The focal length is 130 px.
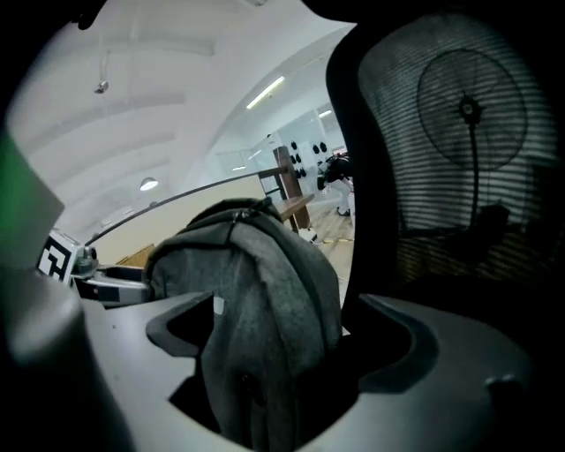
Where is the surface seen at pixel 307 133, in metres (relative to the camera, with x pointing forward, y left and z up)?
(2.929, -0.589, 2.363)

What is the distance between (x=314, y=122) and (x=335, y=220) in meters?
2.481

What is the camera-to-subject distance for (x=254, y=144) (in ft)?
12.725

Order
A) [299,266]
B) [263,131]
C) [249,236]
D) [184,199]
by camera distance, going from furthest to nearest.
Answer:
[263,131]
[184,199]
[249,236]
[299,266]

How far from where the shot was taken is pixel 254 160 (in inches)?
167.52

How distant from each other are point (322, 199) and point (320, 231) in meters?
1.938

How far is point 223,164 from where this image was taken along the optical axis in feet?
11.750

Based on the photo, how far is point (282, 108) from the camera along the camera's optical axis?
2.810 m

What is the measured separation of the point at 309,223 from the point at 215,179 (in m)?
2.988

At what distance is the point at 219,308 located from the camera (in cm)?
13.9

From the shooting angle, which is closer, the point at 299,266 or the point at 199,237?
the point at 299,266

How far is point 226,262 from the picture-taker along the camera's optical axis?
14.8 centimetres

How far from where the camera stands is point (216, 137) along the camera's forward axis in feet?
7.014

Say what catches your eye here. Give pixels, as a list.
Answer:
- bag (255, 283)

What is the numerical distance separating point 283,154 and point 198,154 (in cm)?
249.3

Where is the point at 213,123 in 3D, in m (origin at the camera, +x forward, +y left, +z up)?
(1.895, 1.299, 1.908)

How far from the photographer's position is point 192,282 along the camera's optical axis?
154mm

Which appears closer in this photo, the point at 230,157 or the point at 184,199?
the point at 184,199
